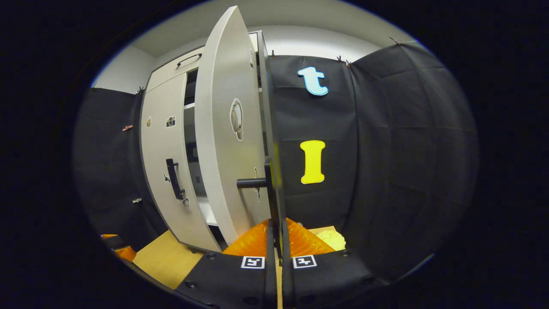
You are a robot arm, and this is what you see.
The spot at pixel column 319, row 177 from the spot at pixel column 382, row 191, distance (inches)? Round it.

19

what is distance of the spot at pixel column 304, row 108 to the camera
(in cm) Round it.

85

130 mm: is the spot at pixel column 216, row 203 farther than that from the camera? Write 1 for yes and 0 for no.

0

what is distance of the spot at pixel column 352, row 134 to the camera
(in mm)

873

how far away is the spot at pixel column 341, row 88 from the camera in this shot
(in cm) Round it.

84

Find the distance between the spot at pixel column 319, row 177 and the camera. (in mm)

898

